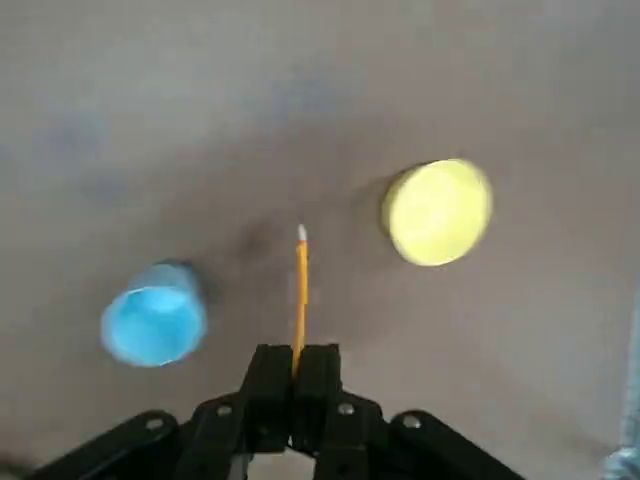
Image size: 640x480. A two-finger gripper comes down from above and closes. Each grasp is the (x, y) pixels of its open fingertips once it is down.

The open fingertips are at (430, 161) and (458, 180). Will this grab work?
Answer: No

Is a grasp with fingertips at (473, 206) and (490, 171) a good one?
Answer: No

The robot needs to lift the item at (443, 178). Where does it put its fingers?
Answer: [[425, 144], [428, 191]]

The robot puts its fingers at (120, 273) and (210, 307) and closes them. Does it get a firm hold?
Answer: Yes

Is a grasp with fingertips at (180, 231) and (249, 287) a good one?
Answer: No

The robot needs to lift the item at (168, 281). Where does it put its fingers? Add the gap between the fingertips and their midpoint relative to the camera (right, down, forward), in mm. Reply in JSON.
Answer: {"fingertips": [[113, 286], [205, 299]], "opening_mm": 90, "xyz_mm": [-166, 51, 395]}

